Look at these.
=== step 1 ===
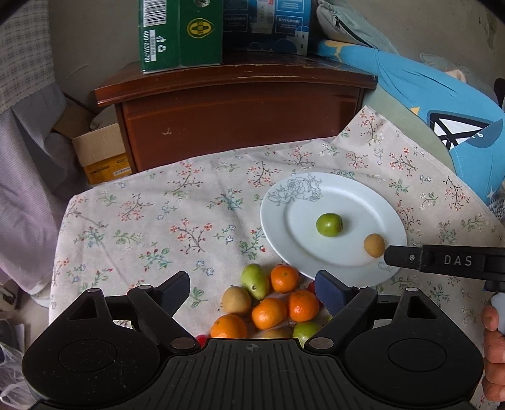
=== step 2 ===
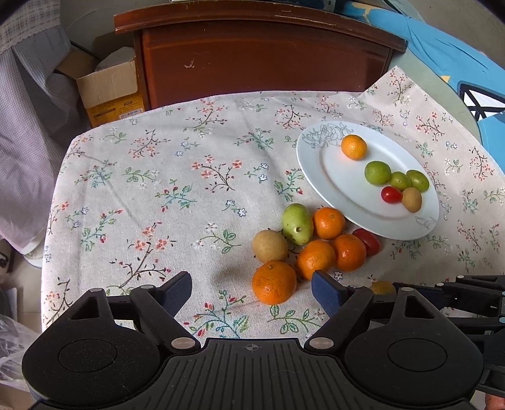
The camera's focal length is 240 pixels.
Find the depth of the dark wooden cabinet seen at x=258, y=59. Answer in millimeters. 289 mm.
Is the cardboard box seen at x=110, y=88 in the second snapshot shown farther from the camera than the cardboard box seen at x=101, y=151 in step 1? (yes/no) No.
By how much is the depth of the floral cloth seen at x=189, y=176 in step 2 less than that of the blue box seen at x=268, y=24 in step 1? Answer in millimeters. 178 mm.
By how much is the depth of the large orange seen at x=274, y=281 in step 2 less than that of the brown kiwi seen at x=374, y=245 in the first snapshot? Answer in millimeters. 93 mm.
